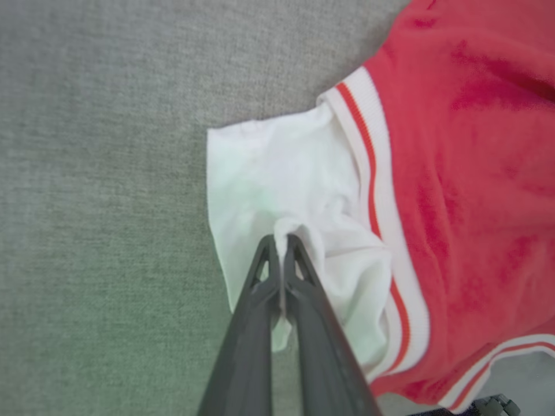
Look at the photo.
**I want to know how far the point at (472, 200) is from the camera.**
about 0.131 m

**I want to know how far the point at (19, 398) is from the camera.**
about 0.101 m

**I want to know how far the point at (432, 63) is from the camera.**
about 0.118 m

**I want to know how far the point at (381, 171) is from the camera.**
about 0.117 m

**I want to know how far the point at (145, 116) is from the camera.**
about 0.102 m

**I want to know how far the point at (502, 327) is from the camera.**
about 0.139 m

